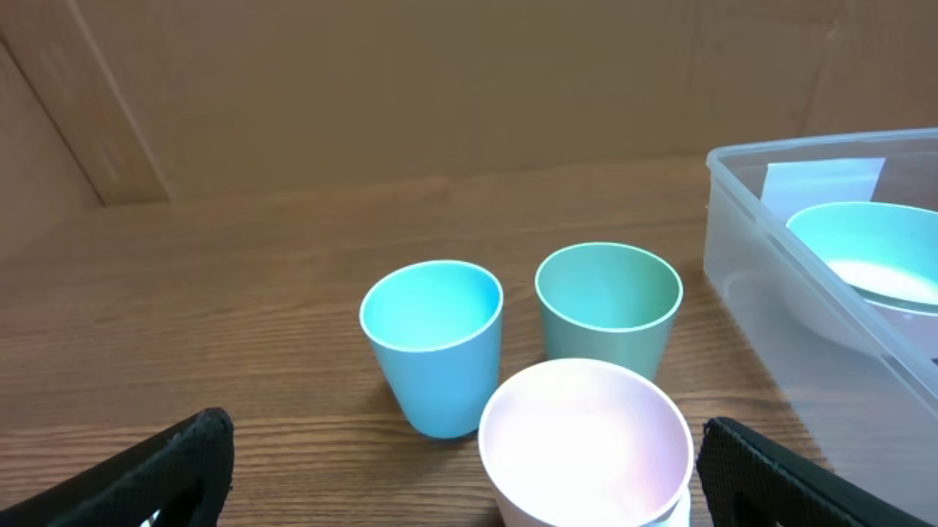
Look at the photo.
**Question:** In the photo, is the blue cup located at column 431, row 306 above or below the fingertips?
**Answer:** Above.

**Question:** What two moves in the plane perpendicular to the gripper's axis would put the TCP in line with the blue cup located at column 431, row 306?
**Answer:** Left: 0.9 inches and down: 3.1 inches.

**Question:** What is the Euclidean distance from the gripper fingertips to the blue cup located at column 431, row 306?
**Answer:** About 7.7 inches.

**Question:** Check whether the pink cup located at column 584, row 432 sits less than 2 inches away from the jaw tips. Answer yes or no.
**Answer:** No.

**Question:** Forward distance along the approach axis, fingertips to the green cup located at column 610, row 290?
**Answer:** About 7.4 inches.

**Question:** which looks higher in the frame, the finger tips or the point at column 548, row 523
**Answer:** The finger tips.

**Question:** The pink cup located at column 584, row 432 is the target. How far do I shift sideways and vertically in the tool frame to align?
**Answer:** Right: 2.1 inches and down: 3.7 inches.

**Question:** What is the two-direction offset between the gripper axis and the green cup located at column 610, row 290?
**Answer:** Right: 3.4 inches and down: 2.8 inches.

